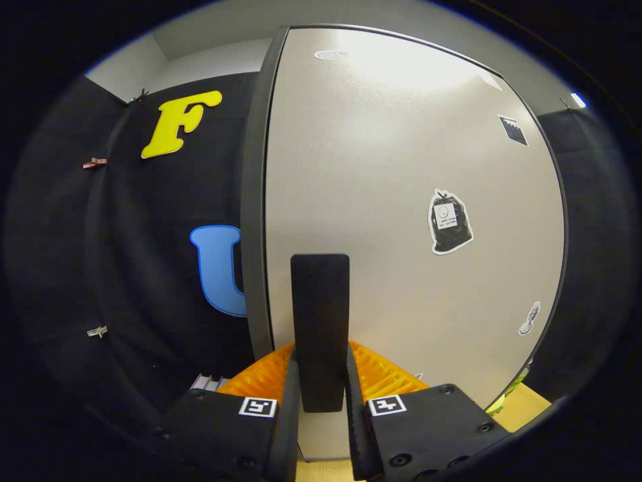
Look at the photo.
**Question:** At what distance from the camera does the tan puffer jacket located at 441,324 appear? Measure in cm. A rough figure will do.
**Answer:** Not found.

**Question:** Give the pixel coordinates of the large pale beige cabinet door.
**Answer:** 384,187

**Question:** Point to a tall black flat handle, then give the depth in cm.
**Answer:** 320,314, 11cm

